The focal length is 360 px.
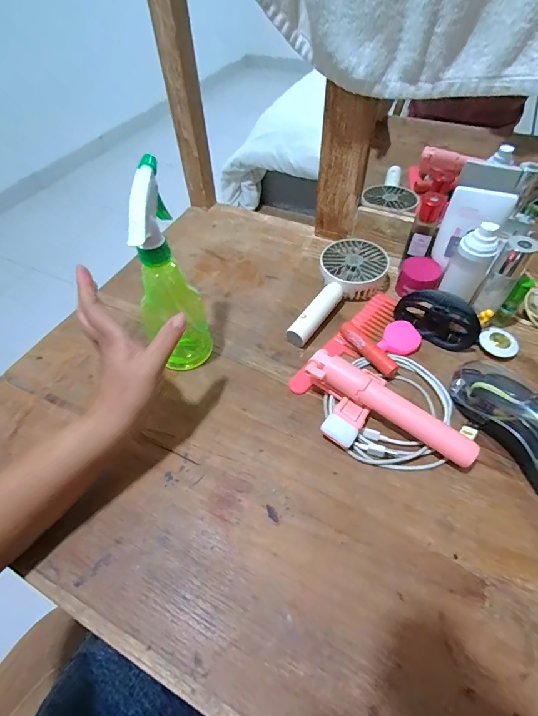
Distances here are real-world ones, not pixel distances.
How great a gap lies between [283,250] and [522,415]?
0.40m

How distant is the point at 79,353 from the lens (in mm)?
460

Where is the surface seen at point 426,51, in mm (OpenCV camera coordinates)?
(160, -311, 361)

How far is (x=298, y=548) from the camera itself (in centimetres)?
31.5

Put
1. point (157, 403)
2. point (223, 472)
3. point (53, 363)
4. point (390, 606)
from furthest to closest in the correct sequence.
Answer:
point (53, 363) > point (157, 403) > point (223, 472) > point (390, 606)

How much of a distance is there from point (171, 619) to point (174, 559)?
43mm

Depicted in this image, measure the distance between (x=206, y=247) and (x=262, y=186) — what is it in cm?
100.3

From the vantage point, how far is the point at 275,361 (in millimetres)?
450

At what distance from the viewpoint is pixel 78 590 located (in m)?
0.30

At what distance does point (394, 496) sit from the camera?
34.4 cm

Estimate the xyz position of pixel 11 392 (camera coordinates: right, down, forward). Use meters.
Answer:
(-0.306, 0.041, 0.423)

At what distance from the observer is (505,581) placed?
0.30m

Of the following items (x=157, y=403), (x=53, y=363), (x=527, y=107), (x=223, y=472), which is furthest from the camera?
(x=527, y=107)

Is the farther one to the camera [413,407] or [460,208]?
[460,208]

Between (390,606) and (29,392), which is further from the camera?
(29,392)

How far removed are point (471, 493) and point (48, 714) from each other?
1.703 ft

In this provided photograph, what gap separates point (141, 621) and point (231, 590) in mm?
75

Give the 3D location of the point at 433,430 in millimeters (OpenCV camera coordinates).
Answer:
(169, 75, 368)

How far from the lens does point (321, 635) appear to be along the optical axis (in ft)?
0.91

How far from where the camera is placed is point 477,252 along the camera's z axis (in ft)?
1.31

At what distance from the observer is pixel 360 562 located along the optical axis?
30.7 cm

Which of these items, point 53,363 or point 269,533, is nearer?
point 269,533

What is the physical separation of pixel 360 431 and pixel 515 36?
0.40 meters
